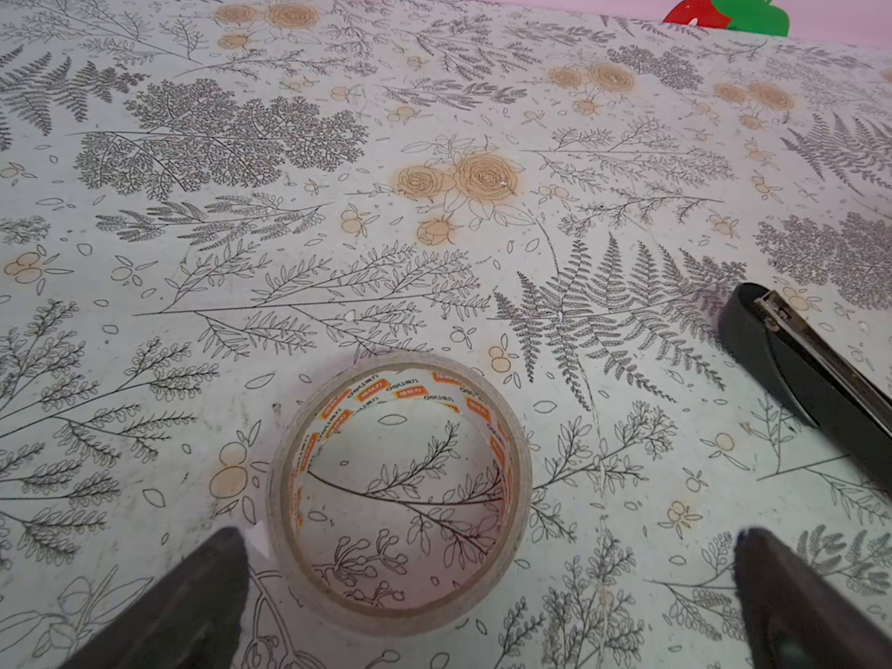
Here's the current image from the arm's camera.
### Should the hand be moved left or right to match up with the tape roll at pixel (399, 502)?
Left

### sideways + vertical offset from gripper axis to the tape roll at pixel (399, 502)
Left 0.035 m, down 0.073 m

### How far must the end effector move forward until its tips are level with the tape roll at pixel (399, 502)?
0.073 m

